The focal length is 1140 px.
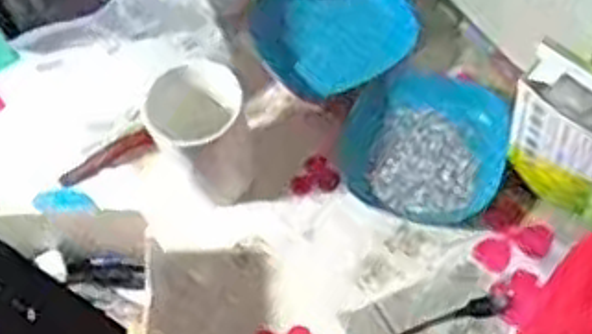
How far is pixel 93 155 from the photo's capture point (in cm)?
97.5

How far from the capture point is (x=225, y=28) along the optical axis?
1.036 m

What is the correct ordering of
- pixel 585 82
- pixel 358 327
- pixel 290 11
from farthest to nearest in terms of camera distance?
1. pixel 290 11
2. pixel 358 327
3. pixel 585 82

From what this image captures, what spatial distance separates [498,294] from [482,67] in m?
0.223

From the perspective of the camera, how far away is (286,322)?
92.5 centimetres

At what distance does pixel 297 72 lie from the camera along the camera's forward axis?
1031mm

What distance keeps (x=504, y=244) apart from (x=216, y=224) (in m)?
0.246

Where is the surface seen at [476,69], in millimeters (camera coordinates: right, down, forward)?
(160, -87, 1010)

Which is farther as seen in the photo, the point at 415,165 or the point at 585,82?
the point at 415,165

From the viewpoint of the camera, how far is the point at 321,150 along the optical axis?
1003mm

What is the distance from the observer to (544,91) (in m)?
0.840

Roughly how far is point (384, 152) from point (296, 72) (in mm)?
112

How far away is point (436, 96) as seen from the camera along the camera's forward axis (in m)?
1.004

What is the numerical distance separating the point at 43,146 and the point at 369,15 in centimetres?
30.6

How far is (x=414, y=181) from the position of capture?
0.972m

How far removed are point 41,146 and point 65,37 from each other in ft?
0.340

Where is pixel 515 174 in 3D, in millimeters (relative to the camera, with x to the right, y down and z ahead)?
(184, 6, 949)

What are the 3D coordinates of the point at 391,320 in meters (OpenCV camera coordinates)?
(0.078, 0.125, 0.926)

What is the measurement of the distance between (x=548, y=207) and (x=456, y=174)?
0.276 feet

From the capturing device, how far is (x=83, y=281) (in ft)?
3.033

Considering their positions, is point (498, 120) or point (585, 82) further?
point (498, 120)

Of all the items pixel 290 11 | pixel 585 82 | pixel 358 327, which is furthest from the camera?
pixel 290 11

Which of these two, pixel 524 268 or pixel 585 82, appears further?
pixel 524 268
